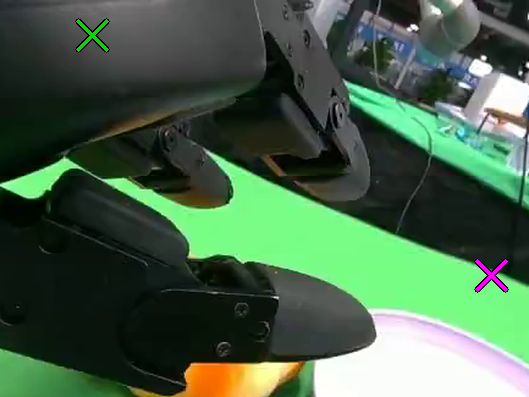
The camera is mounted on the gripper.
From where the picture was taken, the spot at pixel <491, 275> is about twenty-one inches away.
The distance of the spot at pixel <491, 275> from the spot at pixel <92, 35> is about twenty-two inches.
